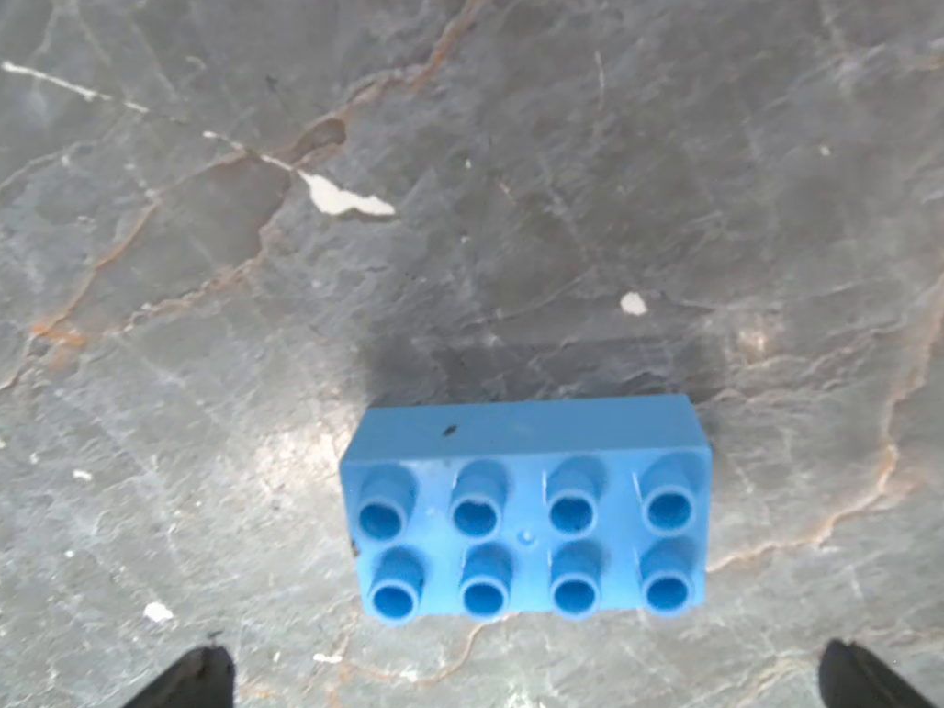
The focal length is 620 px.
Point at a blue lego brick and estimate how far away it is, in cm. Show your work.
Position in the image: (514, 507)
Endpoints: (348, 518), (709, 503)
Apparent size = sqrt((709 - 348)^2 + (518 - 503)^2) = 361 px
Actual size: about 6.0 cm
Distance from the camera = focal length * actual size / apparent size = 620 * 6.0 / 361 = 10.3 cm
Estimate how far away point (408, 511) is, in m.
0.103
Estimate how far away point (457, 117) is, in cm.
10.4
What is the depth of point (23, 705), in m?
0.153
